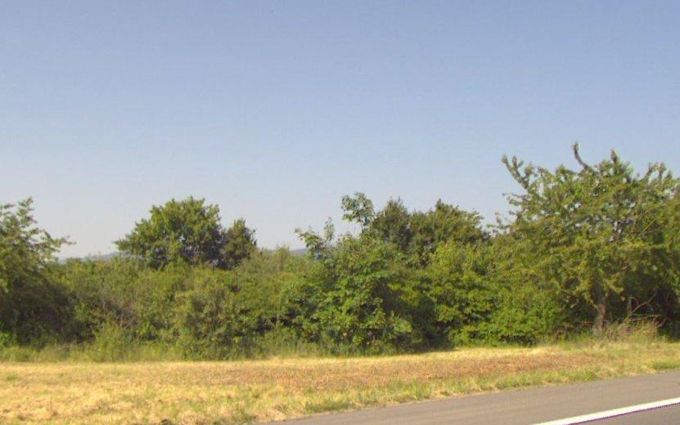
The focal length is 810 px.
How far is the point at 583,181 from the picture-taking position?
37.3m

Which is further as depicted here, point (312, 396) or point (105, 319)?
point (105, 319)

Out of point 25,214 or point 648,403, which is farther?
point 25,214

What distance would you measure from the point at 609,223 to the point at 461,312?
308 inches

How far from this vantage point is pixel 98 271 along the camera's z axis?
38.1 metres

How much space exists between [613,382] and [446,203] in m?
46.6

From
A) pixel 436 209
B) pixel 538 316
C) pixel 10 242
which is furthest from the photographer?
pixel 436 209

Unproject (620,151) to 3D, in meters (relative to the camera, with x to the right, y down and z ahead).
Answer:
(11.60, -2.34, 36.51)

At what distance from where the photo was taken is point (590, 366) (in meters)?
20.3

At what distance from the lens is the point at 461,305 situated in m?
40.9

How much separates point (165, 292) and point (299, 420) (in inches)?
1010

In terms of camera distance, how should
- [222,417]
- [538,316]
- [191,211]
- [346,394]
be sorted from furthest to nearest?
[191,211]
[538,316]
[346,394]
[222,417]

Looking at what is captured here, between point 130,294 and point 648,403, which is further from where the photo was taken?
point 130,294

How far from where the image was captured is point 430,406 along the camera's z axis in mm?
11532

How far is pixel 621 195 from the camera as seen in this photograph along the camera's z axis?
36.5 metres

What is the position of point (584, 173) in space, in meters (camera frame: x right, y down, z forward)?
(10.36, -1.52, 37.22)

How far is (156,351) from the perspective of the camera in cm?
3227

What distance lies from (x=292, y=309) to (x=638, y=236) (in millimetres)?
14897

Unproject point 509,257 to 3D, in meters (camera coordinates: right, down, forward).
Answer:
(8.63, 2.35, 43.73)

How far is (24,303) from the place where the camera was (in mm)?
34331

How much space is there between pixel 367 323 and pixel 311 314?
3.19 m

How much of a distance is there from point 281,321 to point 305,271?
14.6 ft

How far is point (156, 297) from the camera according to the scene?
33.9 meters
